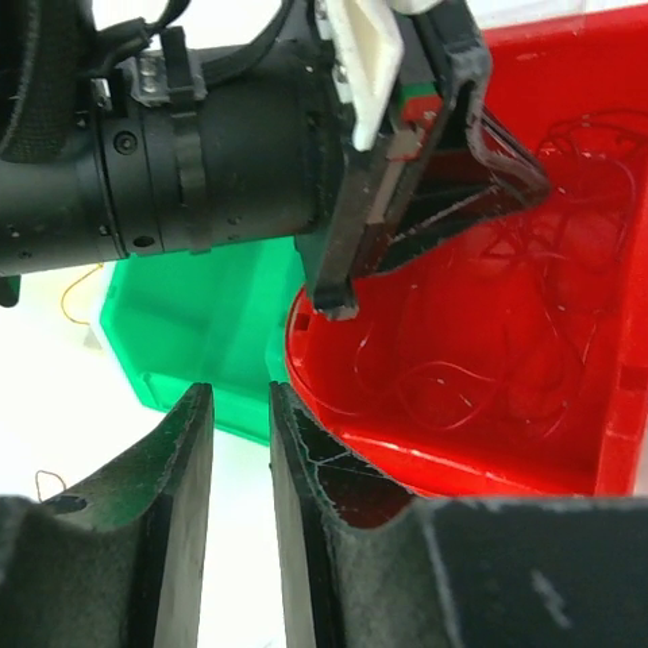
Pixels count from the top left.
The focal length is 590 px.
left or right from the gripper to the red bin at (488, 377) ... right
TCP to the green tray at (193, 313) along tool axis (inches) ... 5.6
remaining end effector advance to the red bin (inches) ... 2.5
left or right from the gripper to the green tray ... left
